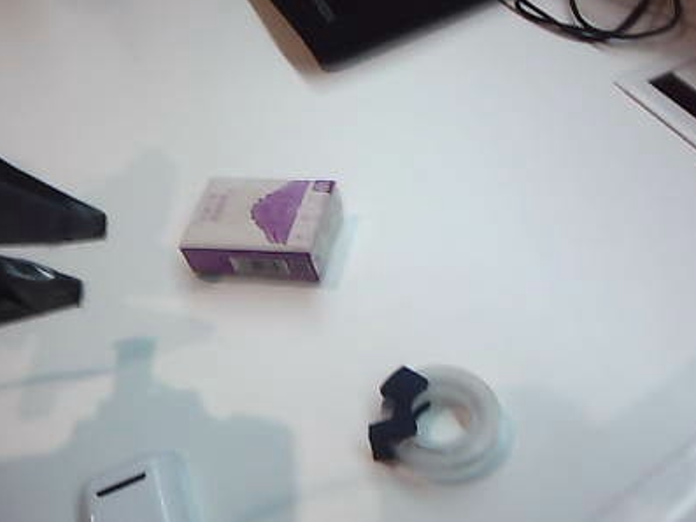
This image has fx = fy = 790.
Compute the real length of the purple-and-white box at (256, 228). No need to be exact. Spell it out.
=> eighty millimetres
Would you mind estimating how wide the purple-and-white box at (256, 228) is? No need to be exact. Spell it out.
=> fifty-three millimetres
